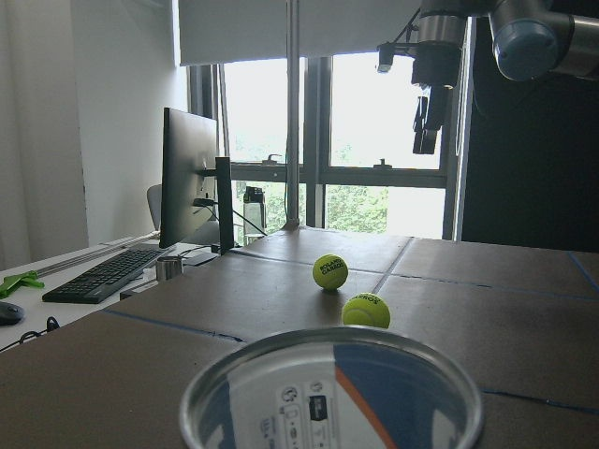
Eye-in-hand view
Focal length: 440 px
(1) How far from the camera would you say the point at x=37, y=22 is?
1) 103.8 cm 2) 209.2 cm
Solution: 2) 209.2 cm
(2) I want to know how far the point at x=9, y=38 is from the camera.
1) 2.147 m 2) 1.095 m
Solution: 1) 2.147 m
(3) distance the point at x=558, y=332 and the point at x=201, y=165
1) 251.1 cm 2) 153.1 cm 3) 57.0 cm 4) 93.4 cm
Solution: 4) 93.4 cm
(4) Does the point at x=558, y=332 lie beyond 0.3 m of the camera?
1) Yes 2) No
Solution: 1) Yes
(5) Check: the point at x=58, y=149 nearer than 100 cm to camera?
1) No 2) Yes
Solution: 1) No
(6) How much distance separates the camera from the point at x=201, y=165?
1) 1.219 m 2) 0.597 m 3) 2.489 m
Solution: 1) 1.219 m
